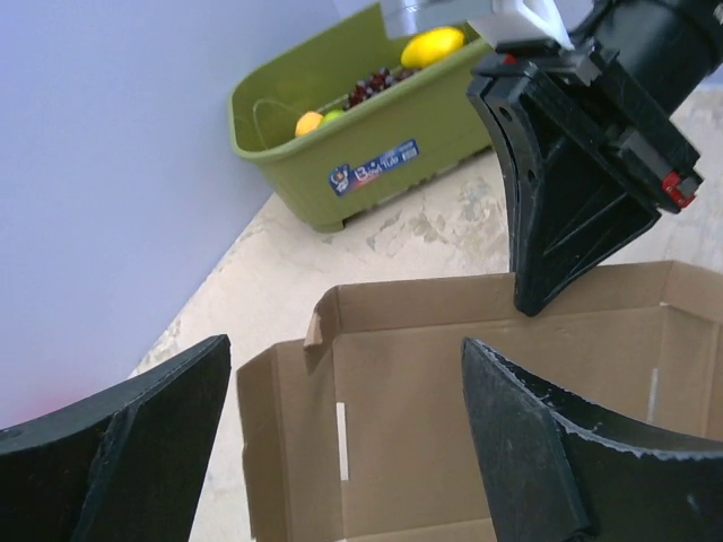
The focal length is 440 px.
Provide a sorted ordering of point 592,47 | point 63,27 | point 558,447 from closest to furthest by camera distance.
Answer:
point 558,447 < point 592,47 < point 63,27

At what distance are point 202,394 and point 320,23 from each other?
2.648 feet

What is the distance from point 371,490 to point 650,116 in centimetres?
23.2

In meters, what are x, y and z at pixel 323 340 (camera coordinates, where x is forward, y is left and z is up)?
(0.220, 0.023, -0.033)

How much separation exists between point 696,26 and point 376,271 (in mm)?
421

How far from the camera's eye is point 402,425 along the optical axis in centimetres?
24.7

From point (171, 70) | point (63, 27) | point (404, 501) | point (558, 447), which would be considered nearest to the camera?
point (558, 447)

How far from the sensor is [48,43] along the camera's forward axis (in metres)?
0.485

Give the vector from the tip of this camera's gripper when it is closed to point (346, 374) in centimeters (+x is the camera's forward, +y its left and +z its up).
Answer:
(8.9, 0.4, -2.9)

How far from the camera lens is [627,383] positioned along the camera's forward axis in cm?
26.1

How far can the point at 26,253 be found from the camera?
506mm

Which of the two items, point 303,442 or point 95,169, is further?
point 95,169

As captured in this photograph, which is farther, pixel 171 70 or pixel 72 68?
pixel 171 70

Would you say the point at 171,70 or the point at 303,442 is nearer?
the point at 303,442

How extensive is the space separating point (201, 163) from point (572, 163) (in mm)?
581

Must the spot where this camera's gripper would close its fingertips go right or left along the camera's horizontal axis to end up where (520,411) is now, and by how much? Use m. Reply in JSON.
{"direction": "right", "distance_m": 0.040}

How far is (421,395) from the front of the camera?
244 mm

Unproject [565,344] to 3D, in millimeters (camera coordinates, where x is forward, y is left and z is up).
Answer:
(250, -112, -40)

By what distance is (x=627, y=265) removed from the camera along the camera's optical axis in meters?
0.243

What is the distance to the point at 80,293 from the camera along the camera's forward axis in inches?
21.98

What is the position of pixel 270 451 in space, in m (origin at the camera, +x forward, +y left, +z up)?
(0.219, 0.049, -0.088)

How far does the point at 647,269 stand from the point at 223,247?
0.606 metres

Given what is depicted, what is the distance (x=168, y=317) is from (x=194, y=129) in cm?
28.0

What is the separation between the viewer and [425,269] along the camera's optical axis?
536 mm

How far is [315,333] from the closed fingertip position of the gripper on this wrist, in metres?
0.059

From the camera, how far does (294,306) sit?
581mm

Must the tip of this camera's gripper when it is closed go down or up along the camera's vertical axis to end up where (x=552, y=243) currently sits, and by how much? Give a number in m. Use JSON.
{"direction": "up", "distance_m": 0.040}
